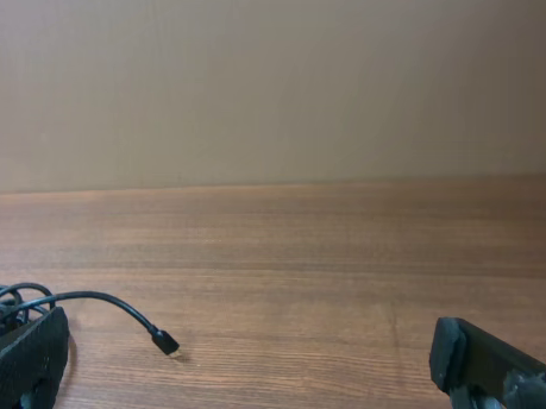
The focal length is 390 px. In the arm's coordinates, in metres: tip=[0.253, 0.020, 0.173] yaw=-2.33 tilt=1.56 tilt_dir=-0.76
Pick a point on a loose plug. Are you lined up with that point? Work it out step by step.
Loose plug: pixel (165, 340)
Spot straight below the gripper: below the image
Error right in the image: about -0.092 m
Error up in the image: about 0.167 m
Image right, in the arm's axes = (cos(yaw), sin(yaw)) = (cos(-2.33), sin(-2.33)) = (-0.688, -0.725)
Image up, in the arm's axes = (-sin(yaw), cos(yaw)) = (0.725, -0.688)
Move = error right * image right + error up * image up = -0.092 * (-0.688, -0.725) + 0.167 * (0.725, -0.688) = (0.184, -0.048) m
Goal = tip + move = (0.253, 0.020) + (0.184, -0.048) = (0.437, -0.028) m
Length of the move = sqrt(0.184^2 + (-0.048)^2) = 0.190 m
Lined up (within 0.02 m)? 0.190 >= 0.02, so no
